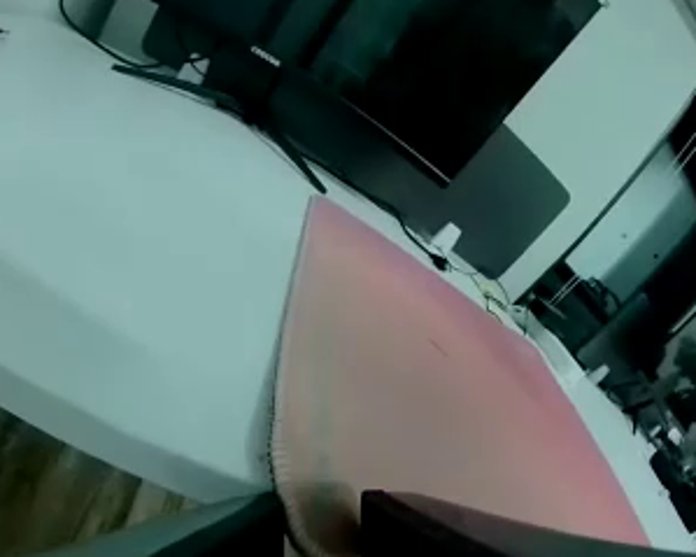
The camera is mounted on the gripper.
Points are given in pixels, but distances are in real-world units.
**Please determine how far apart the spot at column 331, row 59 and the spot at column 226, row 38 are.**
About 15.3 centimeters apart.

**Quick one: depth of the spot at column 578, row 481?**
I'd estimate 23.7 centimeters.

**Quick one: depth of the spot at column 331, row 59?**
Close to 45.3 centimeters.

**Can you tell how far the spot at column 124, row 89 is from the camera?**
About 35.0 centimeters from the camera.

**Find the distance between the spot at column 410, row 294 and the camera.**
Looks like 31.1 centimeters.

